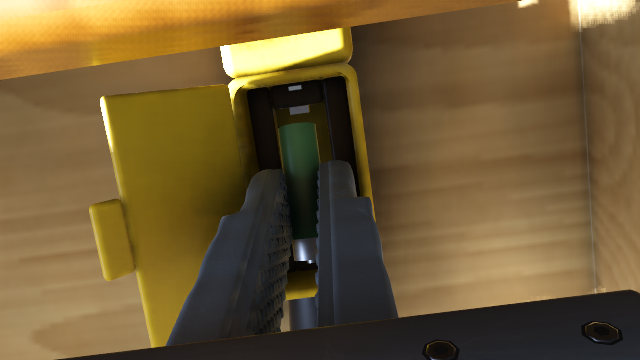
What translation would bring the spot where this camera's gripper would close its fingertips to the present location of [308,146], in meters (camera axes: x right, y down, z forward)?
(0.001, -0.018, -0.006)

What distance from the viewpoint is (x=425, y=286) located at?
0.238 m

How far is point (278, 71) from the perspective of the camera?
0.192 meters

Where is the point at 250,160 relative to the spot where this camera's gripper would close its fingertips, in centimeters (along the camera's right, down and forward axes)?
(-2.2, -1.3, 1.5)

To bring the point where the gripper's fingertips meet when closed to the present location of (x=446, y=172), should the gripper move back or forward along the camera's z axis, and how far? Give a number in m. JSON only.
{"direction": "forward", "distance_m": 0.043}

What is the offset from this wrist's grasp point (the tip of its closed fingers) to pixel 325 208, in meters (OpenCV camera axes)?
(0.007, 0.002, -0.043)

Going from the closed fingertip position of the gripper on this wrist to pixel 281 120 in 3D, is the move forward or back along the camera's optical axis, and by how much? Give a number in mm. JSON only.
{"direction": "forward", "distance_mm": 37}

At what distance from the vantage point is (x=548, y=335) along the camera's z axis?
0.217 feet

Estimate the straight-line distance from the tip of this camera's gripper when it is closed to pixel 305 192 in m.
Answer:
0.008

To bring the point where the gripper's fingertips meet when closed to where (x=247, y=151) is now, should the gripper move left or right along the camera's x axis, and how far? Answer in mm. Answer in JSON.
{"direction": "left", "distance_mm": 23}

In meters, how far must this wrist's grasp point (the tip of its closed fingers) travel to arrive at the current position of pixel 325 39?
0.058

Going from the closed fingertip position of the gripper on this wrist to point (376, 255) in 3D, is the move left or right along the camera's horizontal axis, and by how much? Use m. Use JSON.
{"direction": "right", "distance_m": 0.018}

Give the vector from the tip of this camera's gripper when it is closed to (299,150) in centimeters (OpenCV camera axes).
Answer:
(-0.2, -1.6, -0.7)

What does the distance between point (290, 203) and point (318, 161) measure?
0.060ft

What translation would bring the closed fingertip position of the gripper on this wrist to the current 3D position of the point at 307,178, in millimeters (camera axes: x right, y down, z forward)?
(1, -6, -7)

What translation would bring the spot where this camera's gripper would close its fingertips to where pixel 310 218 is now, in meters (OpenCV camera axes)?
(0.002, 0.008, -0.009)

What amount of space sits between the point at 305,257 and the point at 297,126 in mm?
46

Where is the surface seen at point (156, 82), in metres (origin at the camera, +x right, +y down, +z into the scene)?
(-0.073, -0.044, 0.226)

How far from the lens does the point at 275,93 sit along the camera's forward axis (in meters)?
0.209
